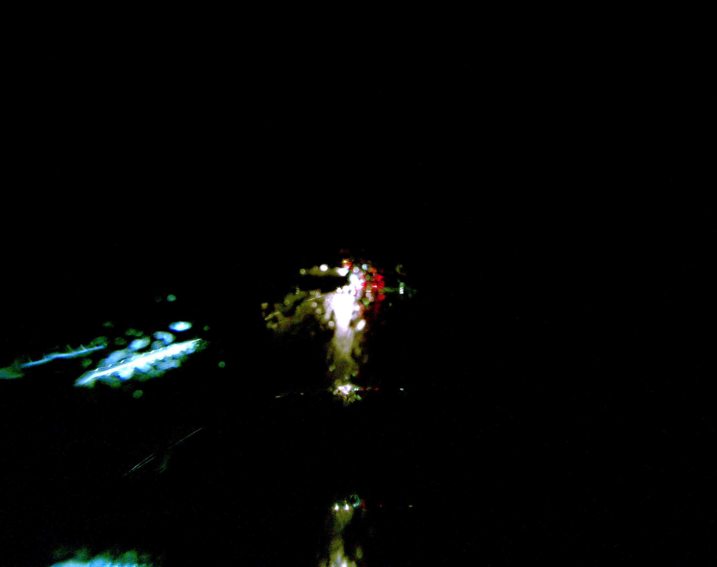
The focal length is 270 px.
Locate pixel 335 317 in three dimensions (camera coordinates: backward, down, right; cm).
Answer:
(-1182, 153, -125)

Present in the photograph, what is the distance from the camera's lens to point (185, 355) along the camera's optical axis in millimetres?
4118

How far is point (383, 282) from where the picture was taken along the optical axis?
24.5m

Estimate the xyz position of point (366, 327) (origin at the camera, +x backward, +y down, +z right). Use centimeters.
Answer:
(-893, 151, 9)

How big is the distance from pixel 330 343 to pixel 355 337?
88 cm

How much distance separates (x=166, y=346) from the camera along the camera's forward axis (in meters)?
4.14

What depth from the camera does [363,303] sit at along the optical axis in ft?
81.4

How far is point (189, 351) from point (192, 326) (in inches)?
16.5

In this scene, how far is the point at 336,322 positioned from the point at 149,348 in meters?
6.72

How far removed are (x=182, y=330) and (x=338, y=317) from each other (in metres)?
7.75

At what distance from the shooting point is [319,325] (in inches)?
375

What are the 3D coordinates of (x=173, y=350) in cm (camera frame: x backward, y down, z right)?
(-411, 103, -291)

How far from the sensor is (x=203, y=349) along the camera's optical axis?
4290mm

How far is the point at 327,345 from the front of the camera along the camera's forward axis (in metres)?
6.76

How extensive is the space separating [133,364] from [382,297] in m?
21.4

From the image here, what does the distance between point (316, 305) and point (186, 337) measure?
20.7 meters

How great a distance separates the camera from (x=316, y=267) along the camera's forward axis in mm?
24814

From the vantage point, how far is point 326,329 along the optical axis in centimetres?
881
